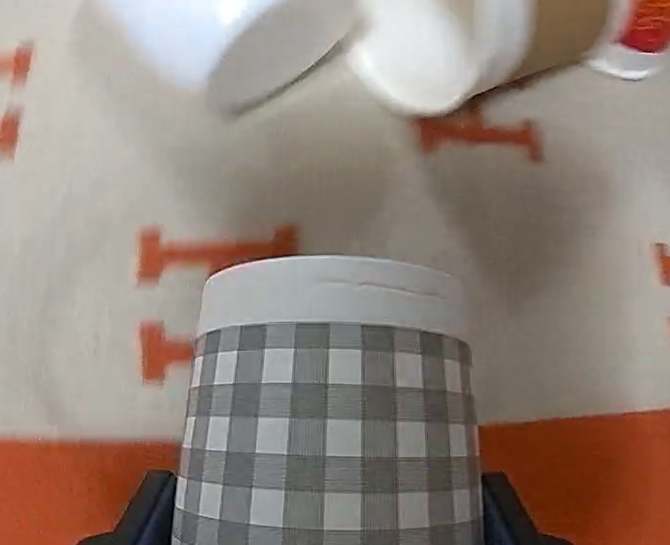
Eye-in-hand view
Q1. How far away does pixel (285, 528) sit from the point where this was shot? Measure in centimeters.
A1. 8.1

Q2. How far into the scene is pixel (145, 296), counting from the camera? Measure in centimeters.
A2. 15.8

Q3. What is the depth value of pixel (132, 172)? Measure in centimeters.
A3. 16.8

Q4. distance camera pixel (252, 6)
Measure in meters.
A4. 0.135

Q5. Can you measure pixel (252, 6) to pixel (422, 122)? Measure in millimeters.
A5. 75

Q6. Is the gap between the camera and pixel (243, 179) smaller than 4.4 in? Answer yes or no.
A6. No

